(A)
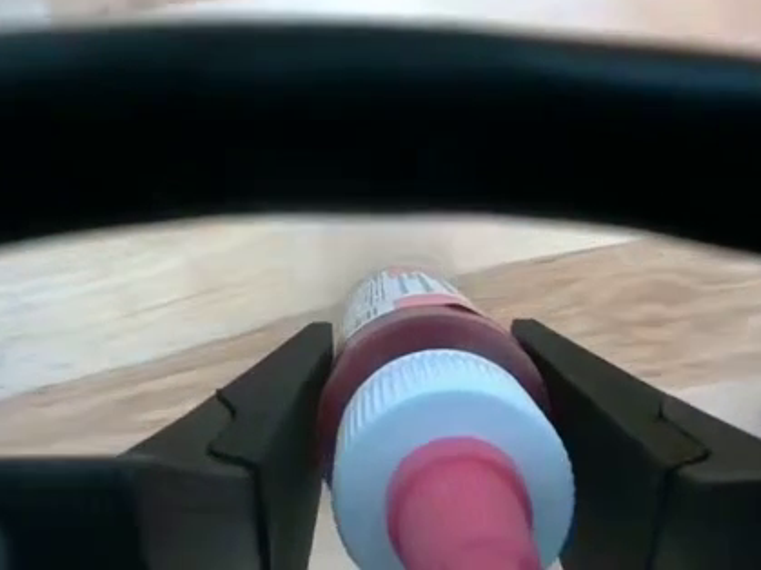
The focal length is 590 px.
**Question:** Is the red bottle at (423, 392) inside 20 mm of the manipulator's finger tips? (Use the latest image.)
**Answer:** No

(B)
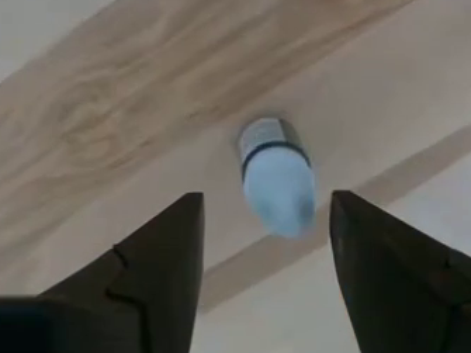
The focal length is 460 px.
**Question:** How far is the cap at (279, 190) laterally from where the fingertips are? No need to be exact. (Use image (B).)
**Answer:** Right 3 mm

